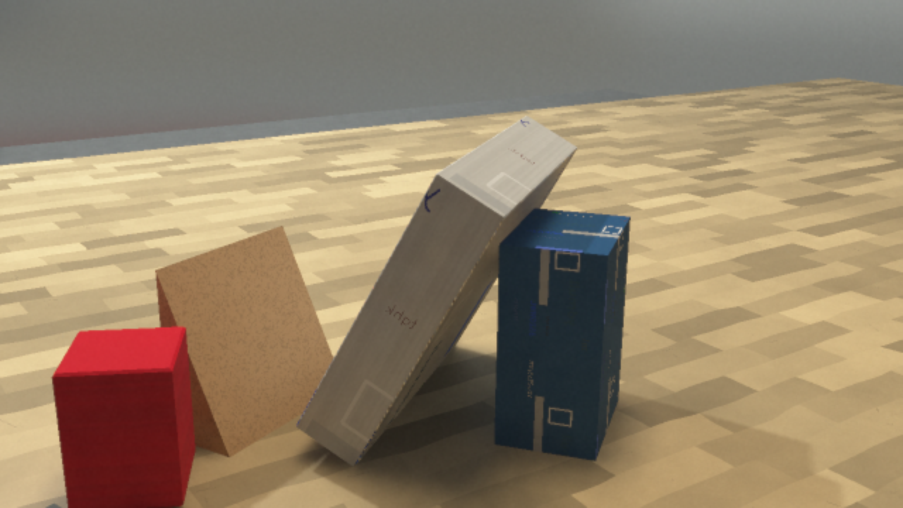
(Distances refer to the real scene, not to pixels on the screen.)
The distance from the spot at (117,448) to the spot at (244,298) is 102 millimeters.
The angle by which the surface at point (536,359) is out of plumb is 0°.
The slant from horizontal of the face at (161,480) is 90°.
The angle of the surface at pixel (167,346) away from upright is 90°.
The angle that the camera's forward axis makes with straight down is 73°.
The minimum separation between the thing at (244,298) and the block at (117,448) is 4 millimeters.
